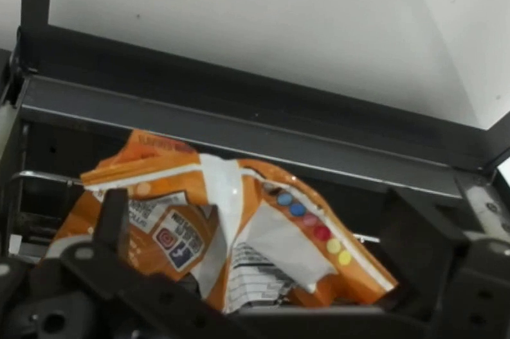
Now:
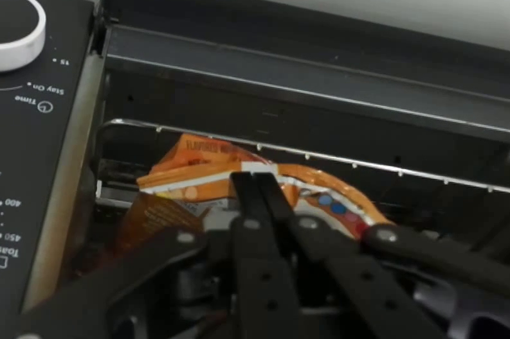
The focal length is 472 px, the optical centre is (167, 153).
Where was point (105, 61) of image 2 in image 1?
[18, 111]
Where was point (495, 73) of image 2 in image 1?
[408, 134]
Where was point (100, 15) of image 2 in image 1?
[16, 65]
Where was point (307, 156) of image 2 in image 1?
hidden
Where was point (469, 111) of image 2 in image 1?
[386, 170]
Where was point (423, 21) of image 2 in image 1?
[336, 82]
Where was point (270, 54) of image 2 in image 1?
[192, 109]
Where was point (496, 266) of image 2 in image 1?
on the gripper
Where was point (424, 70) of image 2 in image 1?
[342, 130]
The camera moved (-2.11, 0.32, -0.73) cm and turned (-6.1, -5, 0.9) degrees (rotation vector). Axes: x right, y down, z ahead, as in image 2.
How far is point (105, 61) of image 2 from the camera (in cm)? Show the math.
Match in image 1: (18, 111)
Lens distortion: small
Corrected for the turn = (18, 111) rotated by (6.1, 5, -0.9) degrees = (59, 63)
Shift in x = 59 - 105 = -46 px
Pixels from centre = 59 - 167 = -108 px
Depth = (focal length * move right - pixels from centre * move ahead) / shift = (472 * (-2.11) - (-108) * (-0.73)) / (-46) = (-995.92 - 78.84) / (-46) = -1074.76 / (-46) = 23.4 cm
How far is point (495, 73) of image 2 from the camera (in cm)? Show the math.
Match in image 1: (408, 134)
Lens distortion: small
Corrected for the turn = (408, 134) rotated by (6.1, 5, -0.9) degrees = (465, 77)
Shift in x = 465 - 495 = -30 px
Pixels from centre = 465 - 167 = 298 px
Depth = (focal length * move right - pixels from centre * move ahead) / shift = (472 * (-2.11) - 298 * (-0.73)) / (-30) = (-995.92 - (-217.54)) / (-30) = -778.38 / (-30) = 25.9 cm
